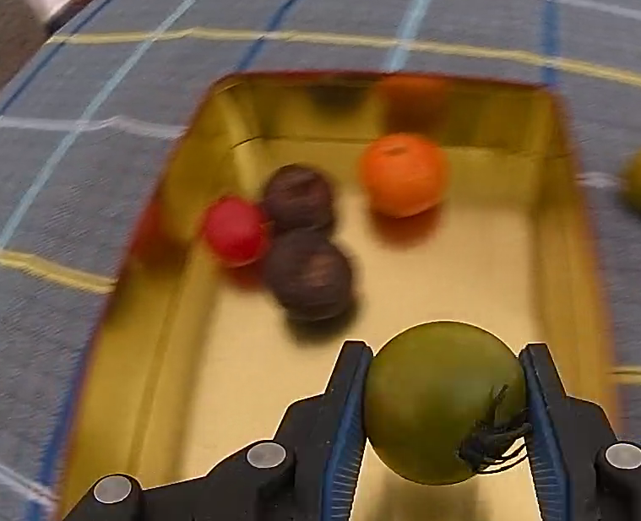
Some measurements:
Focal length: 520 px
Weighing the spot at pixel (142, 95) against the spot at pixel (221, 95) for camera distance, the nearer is the spot at pixel (221, 95).
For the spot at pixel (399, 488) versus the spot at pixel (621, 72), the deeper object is the spot at pixel (621, 72).
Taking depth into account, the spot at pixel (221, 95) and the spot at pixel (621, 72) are 27 cm apart.
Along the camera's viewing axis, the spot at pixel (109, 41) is 40 cm out.
